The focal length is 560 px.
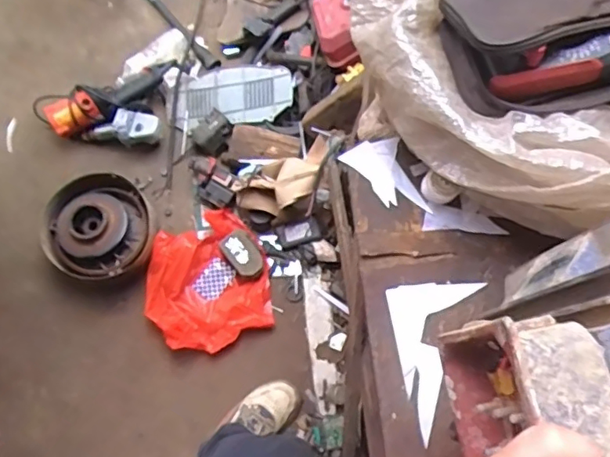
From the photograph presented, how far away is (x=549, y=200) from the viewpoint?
18.02 inches

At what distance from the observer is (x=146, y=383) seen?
1.33 meters

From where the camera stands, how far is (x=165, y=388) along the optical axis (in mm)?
1320

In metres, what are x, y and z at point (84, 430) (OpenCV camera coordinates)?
(-0.521, 0.478, 1.325)

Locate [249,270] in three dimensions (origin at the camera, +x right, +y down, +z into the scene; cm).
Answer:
(-13.0, 9.8, 130.8)

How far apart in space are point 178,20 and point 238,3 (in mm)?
162

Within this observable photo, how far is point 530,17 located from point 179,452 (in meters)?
1.20

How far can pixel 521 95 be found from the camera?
1.546 ft

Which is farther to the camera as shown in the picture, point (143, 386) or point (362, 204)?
point (143, 386)

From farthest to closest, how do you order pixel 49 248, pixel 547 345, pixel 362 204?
1. pixel 49 248
2. pixel 362 204
3. pixel 547 345

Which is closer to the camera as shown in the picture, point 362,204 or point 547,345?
point 547,345

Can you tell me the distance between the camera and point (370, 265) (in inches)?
21.58

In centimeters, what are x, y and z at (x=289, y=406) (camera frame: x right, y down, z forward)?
(-3.6, 40.4, 126.9)

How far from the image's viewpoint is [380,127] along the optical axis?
1.965ft

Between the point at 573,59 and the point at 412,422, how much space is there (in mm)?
340

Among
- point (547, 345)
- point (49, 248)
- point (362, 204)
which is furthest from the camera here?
point (49, 248)

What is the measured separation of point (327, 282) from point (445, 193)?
2.751 ft

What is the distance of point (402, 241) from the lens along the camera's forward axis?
0.55 m

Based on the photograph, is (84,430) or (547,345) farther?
(84,430)

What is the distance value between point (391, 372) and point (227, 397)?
0.86m

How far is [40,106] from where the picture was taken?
1337 millimetres

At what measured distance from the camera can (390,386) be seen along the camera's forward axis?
1.691 ft

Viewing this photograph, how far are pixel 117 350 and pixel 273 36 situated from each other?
0.88m
